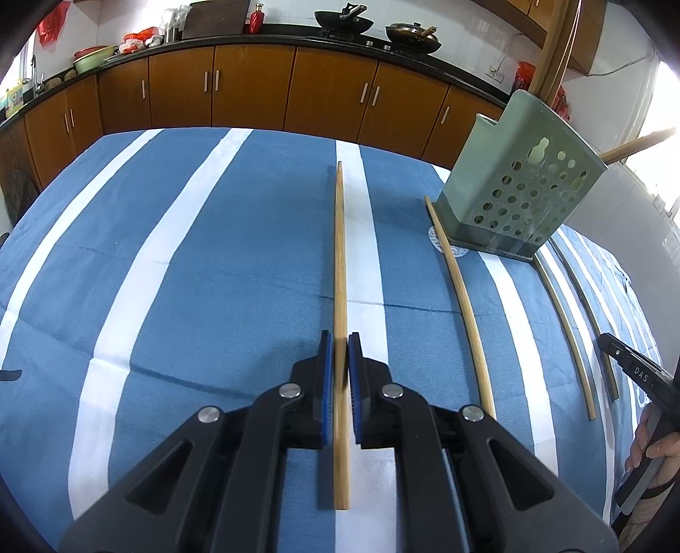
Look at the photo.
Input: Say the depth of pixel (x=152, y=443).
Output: Looks like 7.7 cm.
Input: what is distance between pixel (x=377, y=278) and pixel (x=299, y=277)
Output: Around 5.0 cm, point to point.
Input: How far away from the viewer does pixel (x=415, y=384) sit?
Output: It's 12.7 cm away.
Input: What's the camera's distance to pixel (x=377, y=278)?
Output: About 16.7 cm from the camera.
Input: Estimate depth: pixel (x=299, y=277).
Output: Around 15.4 cm.
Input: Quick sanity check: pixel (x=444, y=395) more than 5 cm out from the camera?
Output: yep
